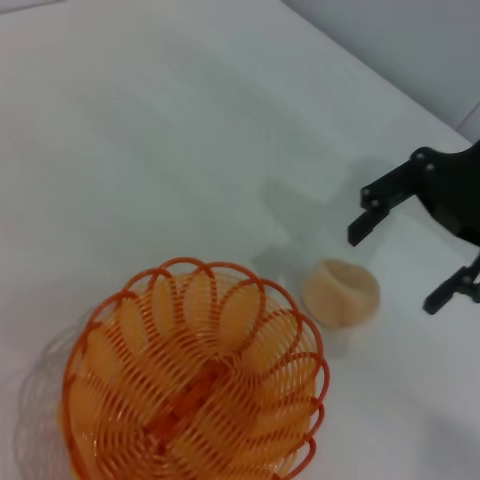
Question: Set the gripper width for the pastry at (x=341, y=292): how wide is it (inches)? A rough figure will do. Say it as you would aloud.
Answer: Two inches.

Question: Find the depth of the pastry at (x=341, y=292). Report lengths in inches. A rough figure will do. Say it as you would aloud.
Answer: Seventeen inches.

